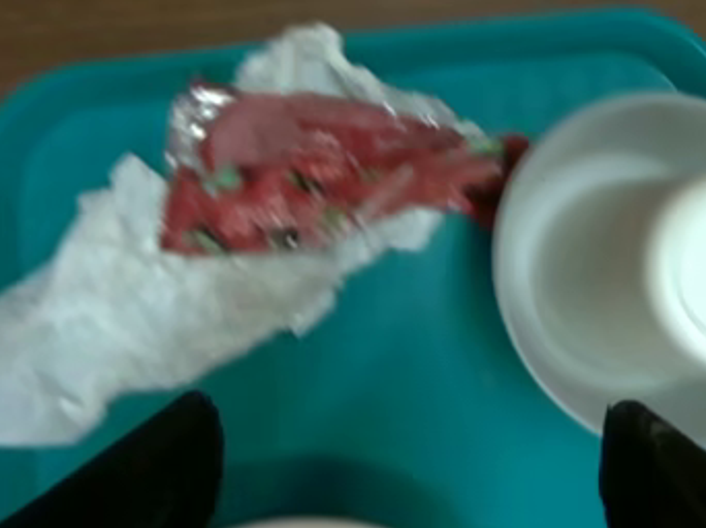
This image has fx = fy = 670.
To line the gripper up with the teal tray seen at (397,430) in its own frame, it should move 0.6 centimetres to the left and 12.2 centimetres down.
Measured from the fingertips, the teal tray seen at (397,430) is 17.1 centimetres away.
